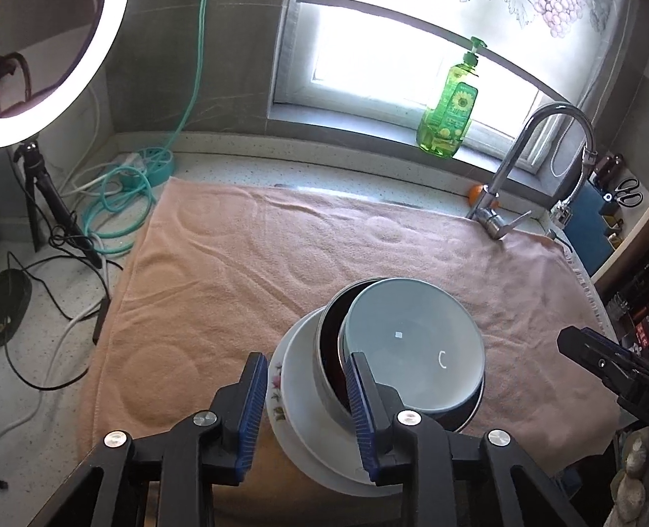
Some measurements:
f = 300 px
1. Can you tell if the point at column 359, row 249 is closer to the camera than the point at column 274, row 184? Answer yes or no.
yes
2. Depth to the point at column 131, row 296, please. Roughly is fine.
approx. 0.30 m
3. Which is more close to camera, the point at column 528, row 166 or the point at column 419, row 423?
the point at column 419, row 423
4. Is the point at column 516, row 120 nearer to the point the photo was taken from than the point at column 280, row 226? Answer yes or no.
no
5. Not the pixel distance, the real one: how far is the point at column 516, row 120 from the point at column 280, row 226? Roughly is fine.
approx. 0.81 m
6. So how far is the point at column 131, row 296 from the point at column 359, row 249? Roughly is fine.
approx. 0.30 m
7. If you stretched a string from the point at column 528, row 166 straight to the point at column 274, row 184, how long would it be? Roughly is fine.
approx. 0.77 m
